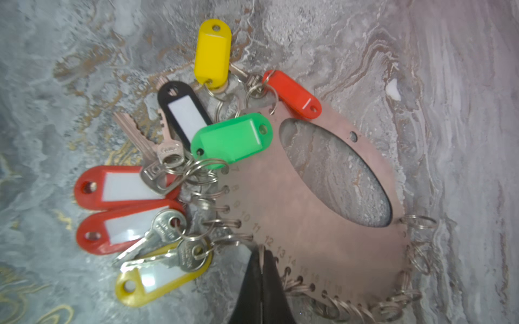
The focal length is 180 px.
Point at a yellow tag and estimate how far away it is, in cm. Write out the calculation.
Position in the image: (215, 36)
Opposite edges: (209, 88), (216, 19)
Apparent size = sqrt((216 - 209)^2 + (88 - 19)^2) = 69 px
Actual size: about 4.6 cm
Depth = focal length * actual size / apparent size = 180 * 4.6 / 69 = 12.0 cm
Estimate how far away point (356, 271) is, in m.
0.131
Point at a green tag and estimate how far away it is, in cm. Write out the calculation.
Position in the image: (235, 138)
Opposite edges: (191, 152), (272, 129)
Apparent size = sqrt((272 - 191)^2 + (152 - 129)^2) = 84 px
Actual size: about 4.7 cm
Depth = focal length * actual size / apparent size = 180 * 4.7 / 84 = 10.1 cm
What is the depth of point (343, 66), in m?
0.161
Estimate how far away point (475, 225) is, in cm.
18.0
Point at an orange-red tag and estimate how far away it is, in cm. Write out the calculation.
Position in the image: (294, 95)
Opposite edges: (270, 75), (318, 115)
Apparent size = sqrt((318 - 270)^2 + (115 - 75)^2) = 62 px
Actual size: about 4.5 cm
Depth = focal length * actual size / apparent size = 180 * 4.5 / 62 = 13.1 cm
